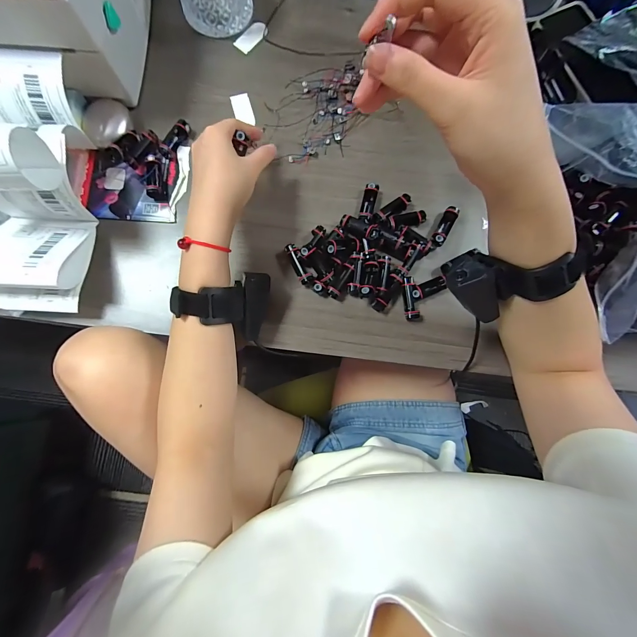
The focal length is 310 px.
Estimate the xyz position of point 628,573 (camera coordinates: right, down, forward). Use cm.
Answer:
(15.9, 13.1, 16.1)

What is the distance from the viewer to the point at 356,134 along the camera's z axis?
0.400 m

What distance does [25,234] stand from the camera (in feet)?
1.131

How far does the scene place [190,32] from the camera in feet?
1.362

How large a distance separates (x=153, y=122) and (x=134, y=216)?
4.91 inches

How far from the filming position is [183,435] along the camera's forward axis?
28.6 cm

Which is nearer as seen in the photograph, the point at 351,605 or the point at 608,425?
the point at 351,605

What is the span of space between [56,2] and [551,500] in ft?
1.778

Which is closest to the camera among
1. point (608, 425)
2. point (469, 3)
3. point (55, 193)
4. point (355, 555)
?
point (469, 3)

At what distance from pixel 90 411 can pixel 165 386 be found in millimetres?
88

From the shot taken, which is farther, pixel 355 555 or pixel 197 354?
pixel 197 354

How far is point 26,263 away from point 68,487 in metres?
0.944

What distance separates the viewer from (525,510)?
0.652ft

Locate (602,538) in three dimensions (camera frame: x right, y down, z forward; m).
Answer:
(0.158, 0.122, 0.174)

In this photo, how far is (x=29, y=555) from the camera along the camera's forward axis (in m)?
0.856

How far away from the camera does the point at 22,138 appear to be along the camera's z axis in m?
0.271

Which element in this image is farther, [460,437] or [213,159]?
[460,437]

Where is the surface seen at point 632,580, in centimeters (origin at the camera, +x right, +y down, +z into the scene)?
(15.8, 13.2, 15.9)

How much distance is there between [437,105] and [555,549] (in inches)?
10.12

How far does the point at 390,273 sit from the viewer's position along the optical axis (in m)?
0.373

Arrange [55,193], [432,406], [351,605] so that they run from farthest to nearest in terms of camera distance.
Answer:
[432,406] → [55,193] → [351,605]

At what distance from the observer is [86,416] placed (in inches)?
12.59

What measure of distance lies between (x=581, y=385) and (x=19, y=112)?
60.4 cm
